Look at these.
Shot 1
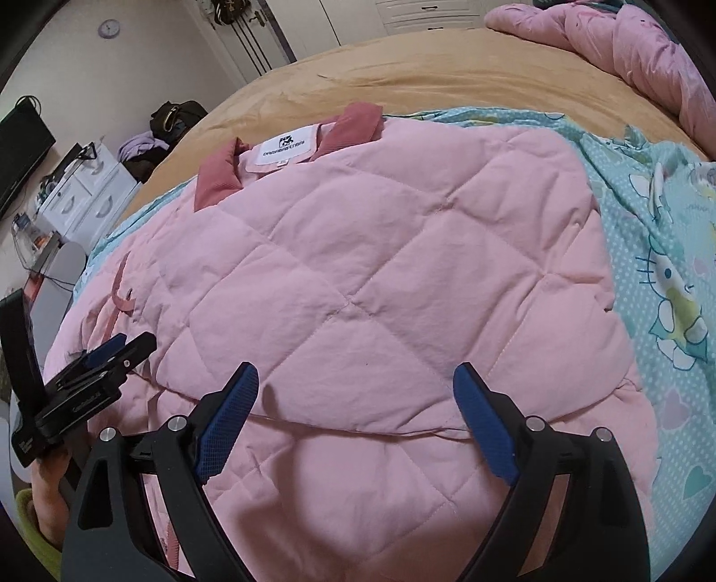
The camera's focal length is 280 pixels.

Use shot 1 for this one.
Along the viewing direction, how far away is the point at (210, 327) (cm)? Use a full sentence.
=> Measured from the camera, the point at (210, 327) is 14.6 centimeters away.
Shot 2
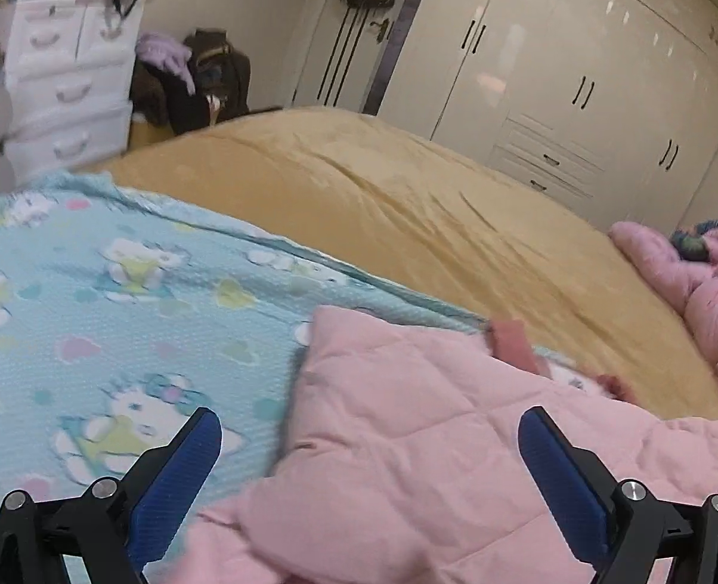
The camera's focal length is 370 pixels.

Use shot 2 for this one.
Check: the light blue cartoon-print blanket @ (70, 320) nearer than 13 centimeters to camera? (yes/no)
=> No.
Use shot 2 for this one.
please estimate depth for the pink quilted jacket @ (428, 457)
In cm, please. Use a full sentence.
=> The photo places the pink quilted jacket @ (428, 457) at a depth of 17.1 centimeters.
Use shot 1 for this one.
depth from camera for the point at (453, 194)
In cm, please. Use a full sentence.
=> The distance between the camera and the point at (453, 194) comes out to 13.5 centimeters.
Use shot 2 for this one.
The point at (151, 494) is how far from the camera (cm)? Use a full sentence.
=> Along the camera's viewing axis, the point at (151, 494) is 6.2 centimeters out.
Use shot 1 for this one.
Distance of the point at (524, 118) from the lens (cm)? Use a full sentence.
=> The point at (524, 118) lies at roughly 22.4 centimeters from the camera.
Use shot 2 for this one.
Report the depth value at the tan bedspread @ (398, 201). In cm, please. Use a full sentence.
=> The distance between the lens and the tan bedspread @ (398, 201) is 66.2 centimeters.
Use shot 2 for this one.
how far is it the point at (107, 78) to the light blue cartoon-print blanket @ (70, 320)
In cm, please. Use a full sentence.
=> Taking depth into account, the point at (107, 78) and the light blue cartoon-print blanket @ (70, 320) are 117.4 centimeters apart.
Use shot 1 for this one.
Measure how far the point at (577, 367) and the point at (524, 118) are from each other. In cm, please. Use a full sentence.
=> distance from the point at (577, 367) to the point at (524, 118) is roughly 28.9 centimeters
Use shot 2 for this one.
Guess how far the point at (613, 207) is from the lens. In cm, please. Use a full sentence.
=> Relative to the camera, the point at (613, 207) sits at a depth of 210.9 centimeters.
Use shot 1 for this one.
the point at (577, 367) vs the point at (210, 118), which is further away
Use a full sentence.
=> When the point at (577, 367) and the point at (210, 118) are compared by camera distance, the farther is the point at (210, 118).
